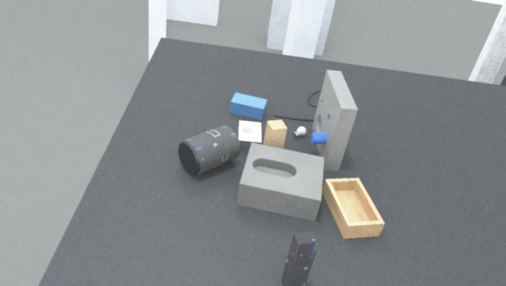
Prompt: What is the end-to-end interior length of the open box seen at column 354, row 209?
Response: 111 mm

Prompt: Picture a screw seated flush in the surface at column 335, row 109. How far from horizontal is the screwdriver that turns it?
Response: 0 degrees

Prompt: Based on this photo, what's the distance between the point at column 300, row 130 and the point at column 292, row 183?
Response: 241 mm

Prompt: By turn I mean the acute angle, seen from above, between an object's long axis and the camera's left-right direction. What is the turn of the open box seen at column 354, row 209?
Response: 78 degrees

